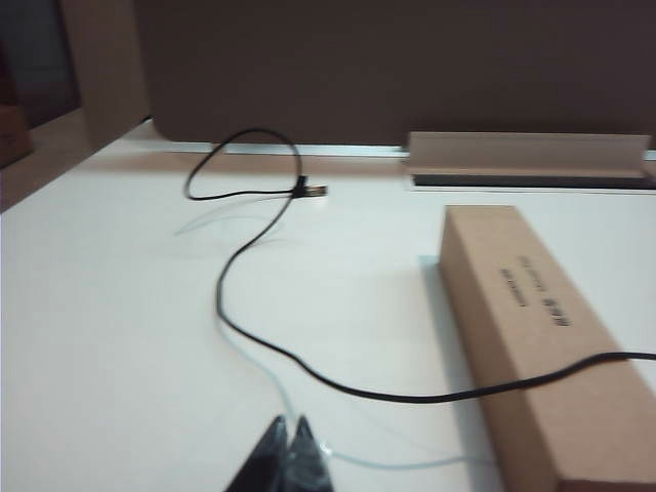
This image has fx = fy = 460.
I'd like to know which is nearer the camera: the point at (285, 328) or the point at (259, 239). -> The nearer one is the point at (285, 328).
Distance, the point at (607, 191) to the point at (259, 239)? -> ~499 millimetres
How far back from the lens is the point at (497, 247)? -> Depth: 367 millimetres.
